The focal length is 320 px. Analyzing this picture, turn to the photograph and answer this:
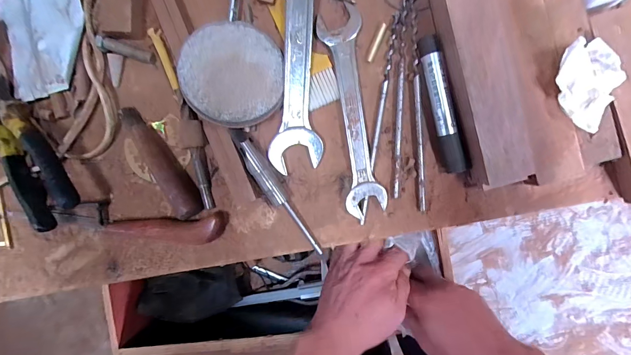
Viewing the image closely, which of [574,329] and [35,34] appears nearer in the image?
[35,34]

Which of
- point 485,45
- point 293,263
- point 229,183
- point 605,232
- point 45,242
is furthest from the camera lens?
point 605,232

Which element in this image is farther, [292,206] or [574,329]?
[574,329]

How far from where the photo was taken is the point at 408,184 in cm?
30.4

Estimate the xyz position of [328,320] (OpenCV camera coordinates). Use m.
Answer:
(0.013, 0.144, 0.319)

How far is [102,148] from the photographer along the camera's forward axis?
329 mm

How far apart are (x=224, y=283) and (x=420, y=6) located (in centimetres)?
44.0

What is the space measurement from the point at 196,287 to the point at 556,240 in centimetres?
100.4

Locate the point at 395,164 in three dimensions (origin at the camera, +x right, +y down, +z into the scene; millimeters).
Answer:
(76, -12, 301)

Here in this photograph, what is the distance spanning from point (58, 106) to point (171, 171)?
14.4cm

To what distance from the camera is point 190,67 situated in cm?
28.4

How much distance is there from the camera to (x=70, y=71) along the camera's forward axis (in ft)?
1.047

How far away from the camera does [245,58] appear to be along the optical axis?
0.295 metres

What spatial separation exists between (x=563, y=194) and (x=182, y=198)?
1.176 ft

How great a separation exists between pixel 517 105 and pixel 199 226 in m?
0.311

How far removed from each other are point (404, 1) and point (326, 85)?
0.335 feet

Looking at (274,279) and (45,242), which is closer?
(45,242)

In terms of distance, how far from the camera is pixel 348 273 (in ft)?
1.121

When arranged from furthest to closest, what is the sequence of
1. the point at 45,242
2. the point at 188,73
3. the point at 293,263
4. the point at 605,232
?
the point at 605,232
the point at 293,263
the point at 45,242
the point at 188,73

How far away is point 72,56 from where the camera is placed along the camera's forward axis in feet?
1.041

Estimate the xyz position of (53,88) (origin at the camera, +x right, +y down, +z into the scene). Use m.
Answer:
(-0.272, -0.092, 0.328)

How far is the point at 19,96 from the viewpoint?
329mm

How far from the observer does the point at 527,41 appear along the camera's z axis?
265 mm
